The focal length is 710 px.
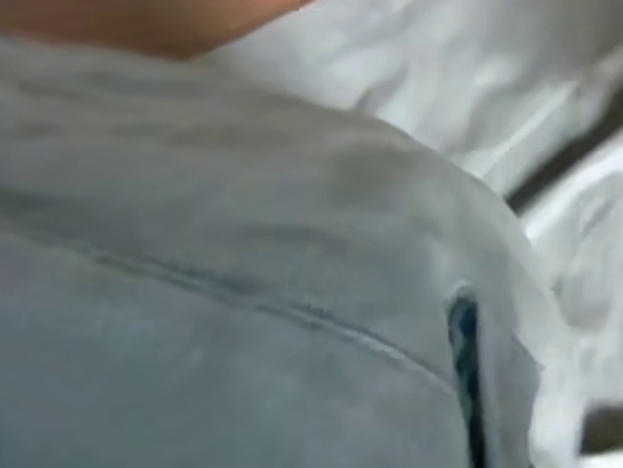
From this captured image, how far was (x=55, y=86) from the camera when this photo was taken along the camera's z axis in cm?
31.7

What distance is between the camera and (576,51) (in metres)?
0.377

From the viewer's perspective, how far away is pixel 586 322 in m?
0.354

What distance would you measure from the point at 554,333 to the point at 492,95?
0.127 meters

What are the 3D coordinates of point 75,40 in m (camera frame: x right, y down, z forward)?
(-0.101, -0.084, 0.327)

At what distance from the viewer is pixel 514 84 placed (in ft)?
1.195

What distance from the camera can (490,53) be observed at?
367mm

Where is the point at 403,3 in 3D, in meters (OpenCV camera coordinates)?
(0.048, -0.120, 0.361)

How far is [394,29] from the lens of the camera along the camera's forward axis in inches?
14.10

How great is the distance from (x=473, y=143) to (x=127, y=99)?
0.534 ft

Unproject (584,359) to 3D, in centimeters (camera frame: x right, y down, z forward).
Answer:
(14.0, 6.5, 35.0)

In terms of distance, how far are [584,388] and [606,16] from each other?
0.212 m

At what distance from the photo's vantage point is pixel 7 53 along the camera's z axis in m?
0.318

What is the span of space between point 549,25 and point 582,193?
98mm

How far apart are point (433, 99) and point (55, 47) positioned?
173mm

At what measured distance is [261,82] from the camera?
339mm

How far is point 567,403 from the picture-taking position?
0.342m
